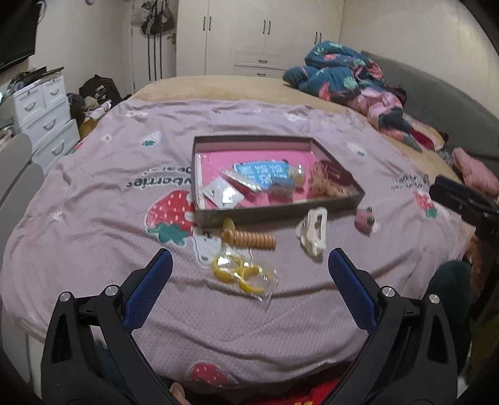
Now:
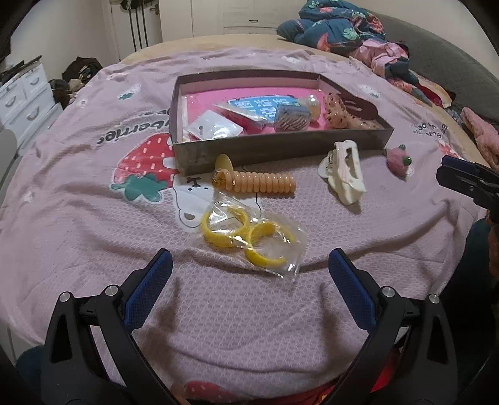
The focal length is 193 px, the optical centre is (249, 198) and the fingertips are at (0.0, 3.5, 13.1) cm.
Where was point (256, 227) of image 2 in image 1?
[247, 269]
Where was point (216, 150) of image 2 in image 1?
[224, 215]
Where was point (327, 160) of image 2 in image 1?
[302, 224]
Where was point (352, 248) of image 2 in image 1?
[310, 286]
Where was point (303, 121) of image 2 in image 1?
[289, 191]
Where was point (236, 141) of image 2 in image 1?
[238, 210]
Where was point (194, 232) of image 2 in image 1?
[207, 268]
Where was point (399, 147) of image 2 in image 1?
[367, 209]
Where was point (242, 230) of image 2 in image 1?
[238, 270]
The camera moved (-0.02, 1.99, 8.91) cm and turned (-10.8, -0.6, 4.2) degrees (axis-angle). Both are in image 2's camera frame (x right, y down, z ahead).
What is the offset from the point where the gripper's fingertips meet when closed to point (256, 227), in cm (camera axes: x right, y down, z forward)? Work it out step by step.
Match in image 1: (247, 269)
Lens distortion: small
Without the rotation = (247, 269) rotated by (10.8, 0.6, -4.2) degrees = (253, 230)
Disparity in x = 253 - 256 = -3 px, too small to triangulate
Depth ≈ 14.0 cm
Right of the camera = (x - centre x) × depth / focal length = (256 - 249) × 14.0 / 193 = 0.5 cm
Down from the camera = (y - centre y) × depth / focal length = (227 - 198) × 14.0 / 193 = 2.1 cm
Offset = (right, down, depth) - fingertips = (0.5, 2.1, 14.0) - (0.0, 3.5, 13.1) = (0.5, -1.4, 0.9) cm
Between the fingers? maybe
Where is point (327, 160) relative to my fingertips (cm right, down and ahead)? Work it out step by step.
Match in image 1: (302, 224)
Lens distortion: too large to triangulate
Depth ≈ 19.1 cm
Right of the camera ≈ 8.4 cm
Down from the camera ≈ -4.0 cm
Offset = (right, down, depth) - fingertips = (8.4, -4.0, 19.1) - (0.0, 3.5, 13.1) = (8.4, -7.5, 6.0) cm
Between the fingers? no
